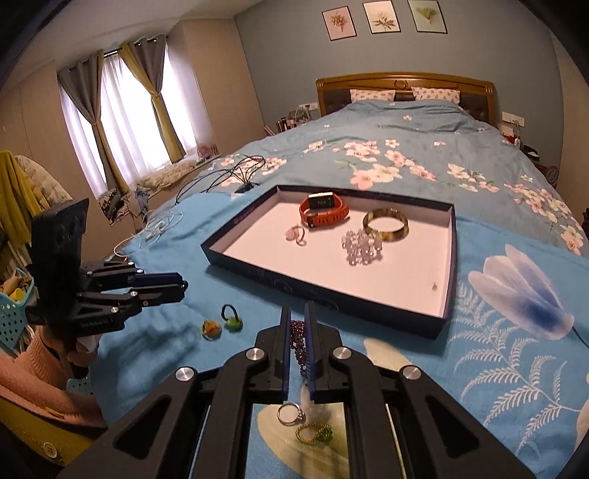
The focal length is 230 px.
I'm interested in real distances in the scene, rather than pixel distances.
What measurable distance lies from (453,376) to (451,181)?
0.600 meters

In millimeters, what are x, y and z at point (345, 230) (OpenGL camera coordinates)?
(67, 33, -296)

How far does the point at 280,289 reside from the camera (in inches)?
9.38

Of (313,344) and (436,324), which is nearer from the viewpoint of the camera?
(313,344)

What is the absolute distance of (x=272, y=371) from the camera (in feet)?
0.244

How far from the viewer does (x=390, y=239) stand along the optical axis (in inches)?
10.32

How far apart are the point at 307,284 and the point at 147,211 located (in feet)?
7.270

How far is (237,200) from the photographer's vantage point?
0.441 m

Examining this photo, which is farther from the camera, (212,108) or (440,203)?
(212,108)

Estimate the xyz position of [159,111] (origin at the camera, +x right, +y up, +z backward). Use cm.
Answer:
(-151.8, 160.7, -180.5)

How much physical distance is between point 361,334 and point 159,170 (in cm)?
257.7

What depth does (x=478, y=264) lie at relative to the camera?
19.6cm

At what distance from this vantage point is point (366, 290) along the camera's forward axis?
8.48 inches

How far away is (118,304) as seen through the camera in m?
0.146

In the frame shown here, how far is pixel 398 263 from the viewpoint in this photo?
0.232 m

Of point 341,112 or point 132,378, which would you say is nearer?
point 132,378

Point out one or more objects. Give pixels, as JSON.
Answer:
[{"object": "purple beaded bracelet", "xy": [298, 341]}, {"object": "dark blue tray", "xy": [450, 254]}, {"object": "silver ring", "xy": [291, 413]}, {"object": "gold-green ring", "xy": [314, 432]}]

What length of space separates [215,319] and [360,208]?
25.0 cm
